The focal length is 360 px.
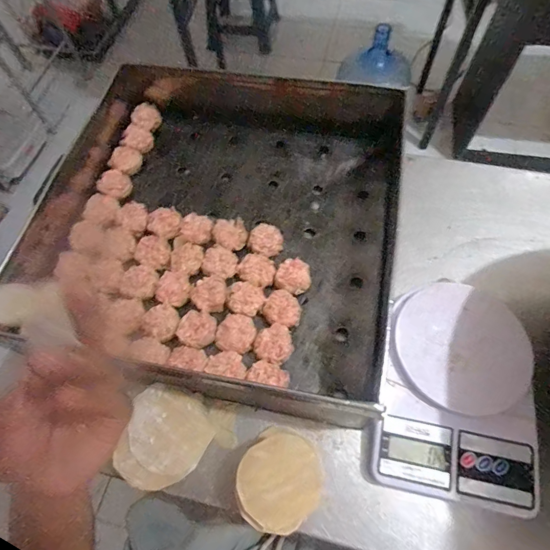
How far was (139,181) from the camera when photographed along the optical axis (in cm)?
50.9

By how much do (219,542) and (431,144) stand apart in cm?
161.2

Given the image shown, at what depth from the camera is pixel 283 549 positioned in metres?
0.480

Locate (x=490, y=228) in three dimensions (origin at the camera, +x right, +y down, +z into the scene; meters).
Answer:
(0.288, -0.063, 0.484)

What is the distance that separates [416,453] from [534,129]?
2.395m

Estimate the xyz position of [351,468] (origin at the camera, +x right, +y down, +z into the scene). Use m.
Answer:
(0.077, 0.194, 0.365)

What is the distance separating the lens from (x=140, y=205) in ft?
1.556

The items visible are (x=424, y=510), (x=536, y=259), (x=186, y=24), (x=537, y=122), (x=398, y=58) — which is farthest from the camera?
(x=537, y=122)

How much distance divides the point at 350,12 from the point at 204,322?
7.791 feet

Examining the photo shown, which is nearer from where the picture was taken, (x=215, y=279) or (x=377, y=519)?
(x=377, y=519)

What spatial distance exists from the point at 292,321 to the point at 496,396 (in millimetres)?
215

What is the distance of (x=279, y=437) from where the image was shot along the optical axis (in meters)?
0.343

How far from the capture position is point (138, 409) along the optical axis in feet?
1.206

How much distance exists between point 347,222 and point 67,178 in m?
0.363

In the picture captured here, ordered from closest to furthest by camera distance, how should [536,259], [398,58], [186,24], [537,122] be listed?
[536,259], [398,58], [186,24], [537,122]

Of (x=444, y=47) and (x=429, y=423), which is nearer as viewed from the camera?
(x=429, y=423)

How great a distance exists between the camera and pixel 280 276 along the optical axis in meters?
0.429

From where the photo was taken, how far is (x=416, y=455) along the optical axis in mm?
353

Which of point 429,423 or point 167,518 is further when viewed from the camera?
point 167,518

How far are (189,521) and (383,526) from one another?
256 millimetres

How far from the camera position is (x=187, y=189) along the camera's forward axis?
0.508 metres

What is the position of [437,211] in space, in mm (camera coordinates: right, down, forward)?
(221, -86, 493)

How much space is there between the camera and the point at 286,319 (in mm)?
399
